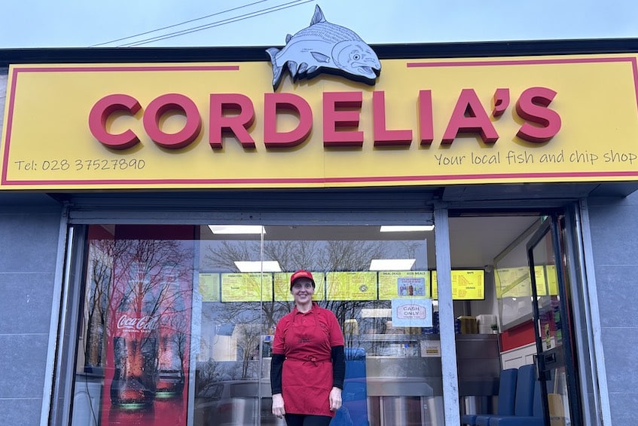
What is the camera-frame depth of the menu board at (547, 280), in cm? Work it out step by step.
Edge pixels: (546, 265), (546, 295)
True size across the view ≈ 28.1 cm
Size in the image = 295 - 265 = 30 px
Focal length ≈ 610 px
Distance = focal length × true size / size in the image = 610 × 28.1 / 30 = 571.4 cm
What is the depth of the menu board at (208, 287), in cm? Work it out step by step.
Edge pixels: (209, 272), (209, 302)
True size across the view ≈ 25.7 cm
Size in the image = 302 - 272 = 30 px
Distance = focal length × true size / size in the image = 610 × 25.7 / 30 = 522.6 cm
